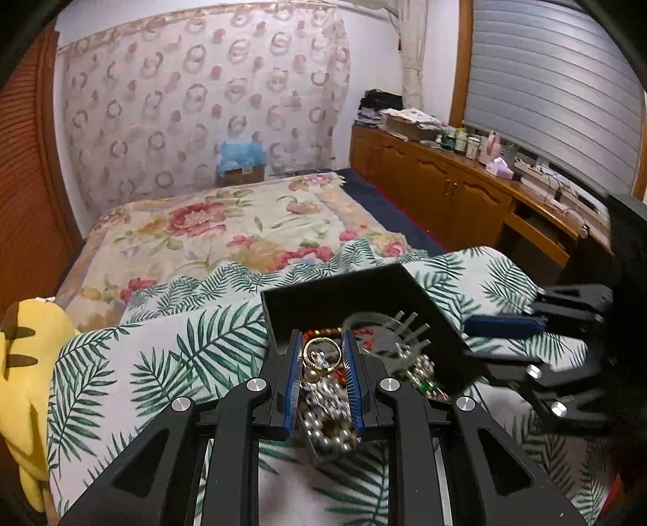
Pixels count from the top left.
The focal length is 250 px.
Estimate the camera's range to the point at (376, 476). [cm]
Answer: About 13.1cm from the camera.
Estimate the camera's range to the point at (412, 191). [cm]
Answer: About 155.5cm from the camera.
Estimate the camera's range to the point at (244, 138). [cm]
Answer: About 163.4cm from the camera.
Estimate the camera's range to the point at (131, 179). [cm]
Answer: About 135.2cm from the camera.
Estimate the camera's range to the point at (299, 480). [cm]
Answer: About 12.7cm from the camera.
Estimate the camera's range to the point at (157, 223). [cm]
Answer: About 87.8cm from the camera.
